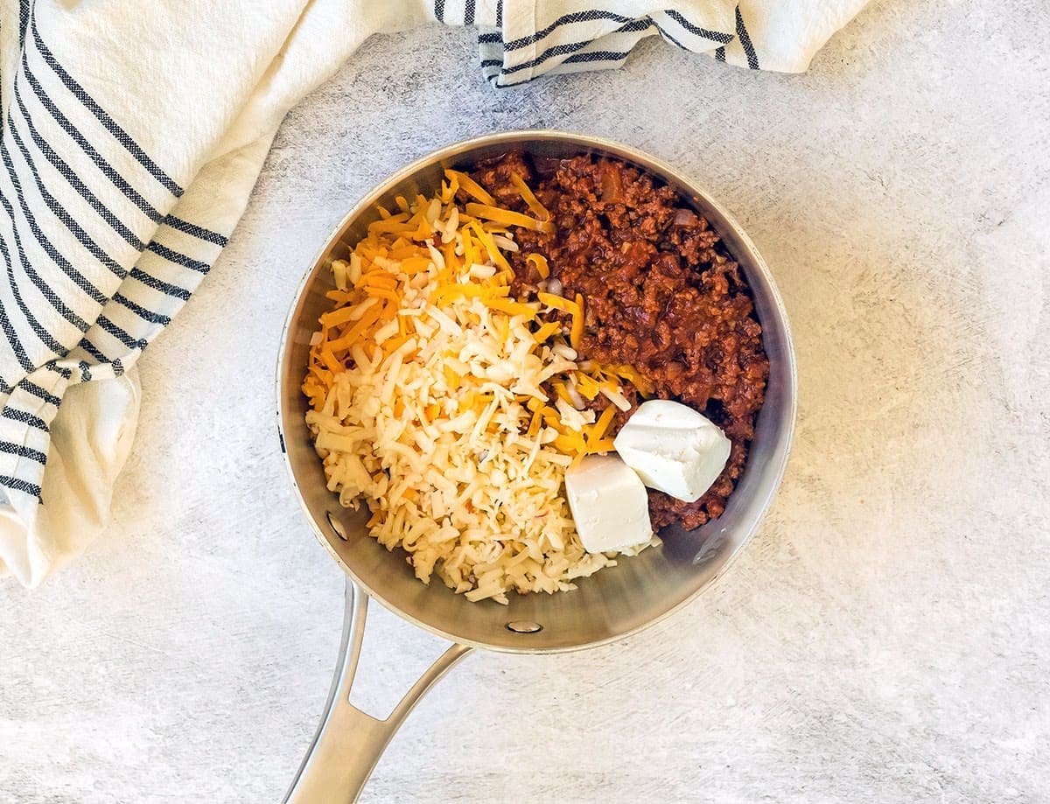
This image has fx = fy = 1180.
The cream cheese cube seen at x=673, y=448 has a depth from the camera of 464 millimeters.
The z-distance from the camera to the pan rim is 466 millimeters.
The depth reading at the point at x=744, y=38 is 497 millimeters.
